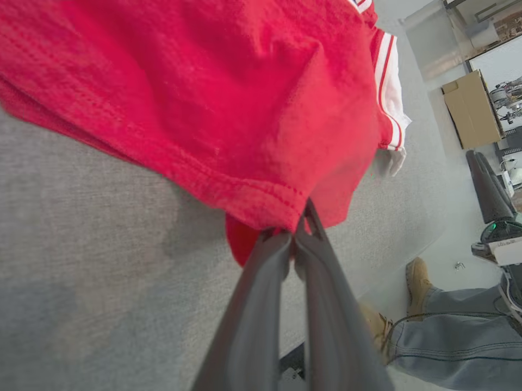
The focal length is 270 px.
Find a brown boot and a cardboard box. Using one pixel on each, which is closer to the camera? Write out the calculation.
Brown boot: pixel (417, 273), depth ~ 102.8 cm
Cardboard box: pixel (466, 94), depth ~ 219.7 cm
Comparison: 102.8 < 219.7
Answer: brown boot
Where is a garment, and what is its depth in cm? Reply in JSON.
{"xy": [231, 93], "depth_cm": 15.3}
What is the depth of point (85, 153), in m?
0.121
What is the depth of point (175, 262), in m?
0.143
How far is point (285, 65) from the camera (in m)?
0.150
